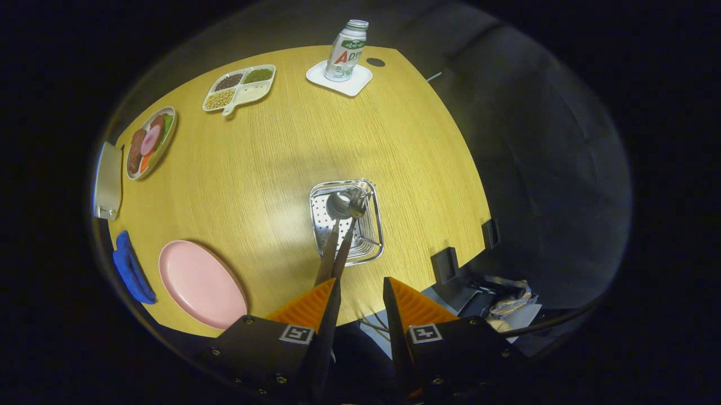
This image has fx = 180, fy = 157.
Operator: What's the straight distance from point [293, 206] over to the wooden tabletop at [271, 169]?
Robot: 85 millimetres.
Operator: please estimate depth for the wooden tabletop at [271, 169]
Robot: 276 millimetres.
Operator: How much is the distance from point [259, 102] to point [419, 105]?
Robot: 407 millimetres.
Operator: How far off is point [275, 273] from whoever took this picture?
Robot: 253 millimetres.
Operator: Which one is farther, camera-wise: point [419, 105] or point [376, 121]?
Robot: Point [419, 105].
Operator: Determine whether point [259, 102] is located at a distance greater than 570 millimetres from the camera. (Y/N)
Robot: N.
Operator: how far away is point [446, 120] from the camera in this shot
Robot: 438 millimetres.
